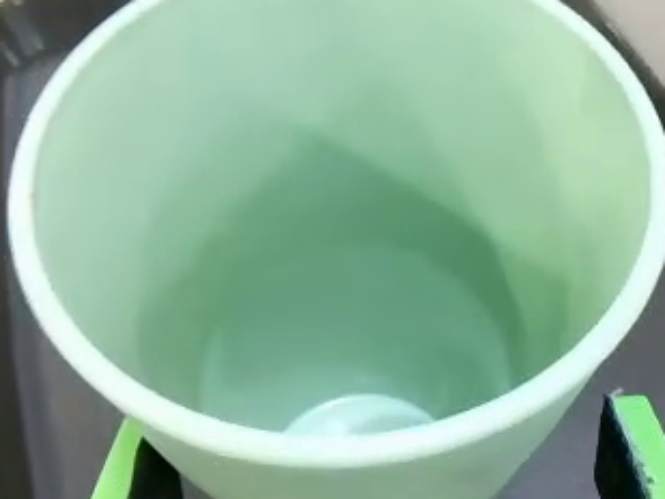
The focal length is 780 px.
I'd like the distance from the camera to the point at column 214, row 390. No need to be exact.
Around 16 centimetres

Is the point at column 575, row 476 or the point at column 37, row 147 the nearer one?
The point at column 37, row 147

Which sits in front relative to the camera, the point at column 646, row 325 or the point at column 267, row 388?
The point at column 267, row 388

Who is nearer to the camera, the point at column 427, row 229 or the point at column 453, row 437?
The point at column 453, row 437

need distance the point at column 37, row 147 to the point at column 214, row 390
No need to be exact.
Around 8 centimetres

